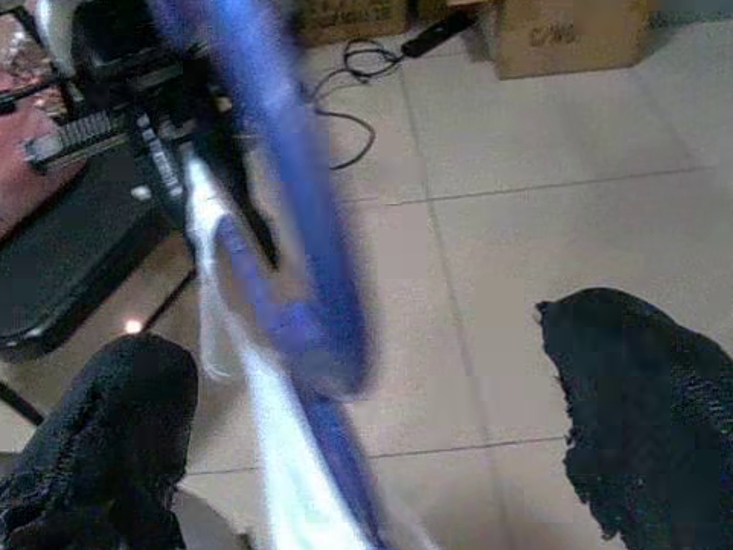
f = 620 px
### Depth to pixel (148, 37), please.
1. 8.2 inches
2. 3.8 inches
1. 8.2 inches

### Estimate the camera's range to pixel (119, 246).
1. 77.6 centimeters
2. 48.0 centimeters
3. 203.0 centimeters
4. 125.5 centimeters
1. 77.6 centimeters

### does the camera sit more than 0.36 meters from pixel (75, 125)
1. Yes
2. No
2. No

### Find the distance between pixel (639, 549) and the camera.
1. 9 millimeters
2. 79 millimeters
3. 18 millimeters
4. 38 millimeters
2. 79 millimeters

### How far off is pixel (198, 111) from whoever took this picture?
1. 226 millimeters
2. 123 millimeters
1. 226 millimeters

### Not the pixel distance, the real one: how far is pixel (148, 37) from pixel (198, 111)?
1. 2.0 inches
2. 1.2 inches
2. 1.2 inches

